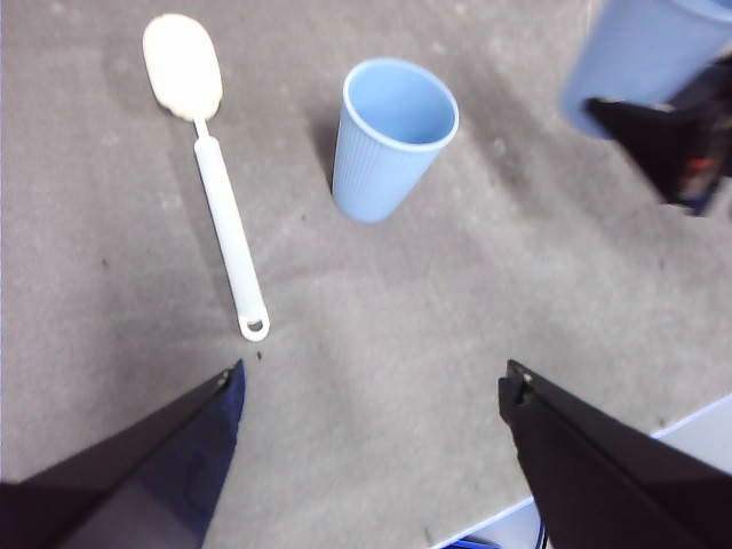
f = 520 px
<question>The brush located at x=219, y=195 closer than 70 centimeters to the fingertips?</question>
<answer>Yes</answer>
